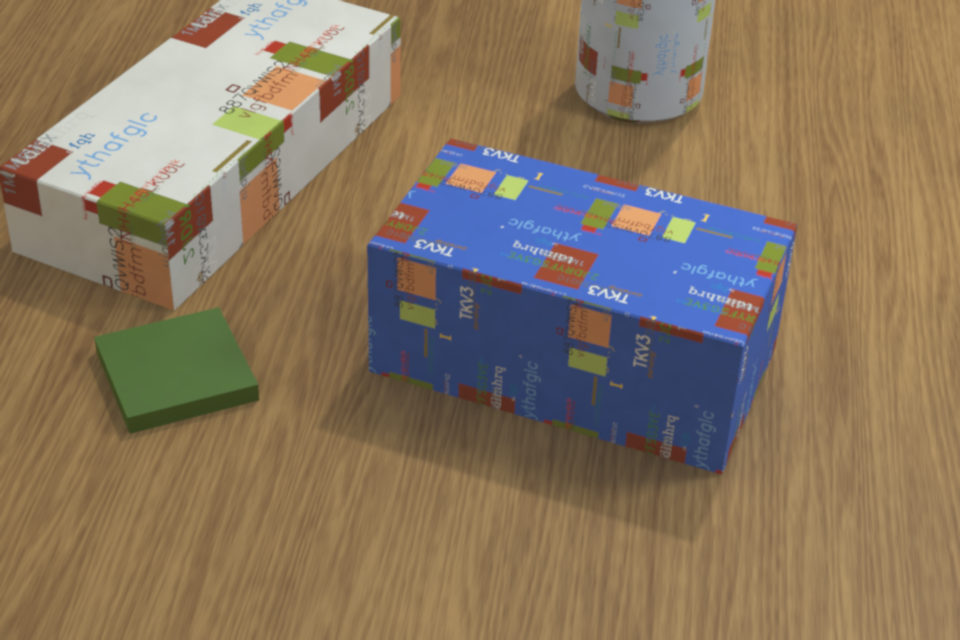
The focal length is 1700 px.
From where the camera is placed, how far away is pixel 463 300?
687 millimetres

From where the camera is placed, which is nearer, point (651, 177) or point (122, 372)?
point (122, 372)

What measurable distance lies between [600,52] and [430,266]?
236 millimetres

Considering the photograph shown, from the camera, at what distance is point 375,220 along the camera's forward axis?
32.26 inches

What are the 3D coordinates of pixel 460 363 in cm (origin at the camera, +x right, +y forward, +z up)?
(-0.8, 70.8, -1.8)

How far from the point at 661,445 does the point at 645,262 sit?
7.5 centimetres

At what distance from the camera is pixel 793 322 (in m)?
0.77

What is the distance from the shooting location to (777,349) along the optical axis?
2.470 ft

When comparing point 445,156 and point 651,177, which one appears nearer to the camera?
point 445,156

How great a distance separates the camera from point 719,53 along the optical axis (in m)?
0.95

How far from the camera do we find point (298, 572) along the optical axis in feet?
2.11

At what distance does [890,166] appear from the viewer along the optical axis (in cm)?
86.9

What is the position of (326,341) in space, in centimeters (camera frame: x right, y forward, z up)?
(-6.7, 74.8, -0.9)

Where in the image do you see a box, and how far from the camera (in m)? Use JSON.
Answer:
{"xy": [200, 143], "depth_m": 0.780}

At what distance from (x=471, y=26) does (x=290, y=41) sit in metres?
0.15

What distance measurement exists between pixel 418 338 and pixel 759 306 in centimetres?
14.2

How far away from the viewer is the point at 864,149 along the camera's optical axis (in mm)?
881

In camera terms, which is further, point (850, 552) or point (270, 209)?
point (270, 209)
